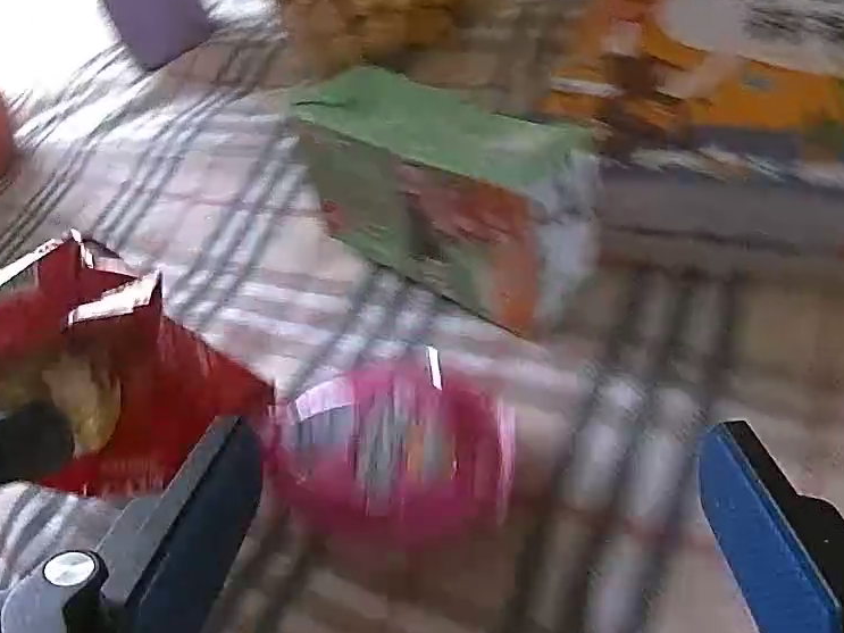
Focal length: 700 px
Quick one: depth of the cracker box near column 475, row 202?
[a] 5 centimetres
[b] 16 centimetres
[c] 9 centimetres
[b] 16 centimetres
The cracker box near column 475, row 202 width?
[a] 5 centimetres
[b] 8 centimetres
[a] 5 centimetres
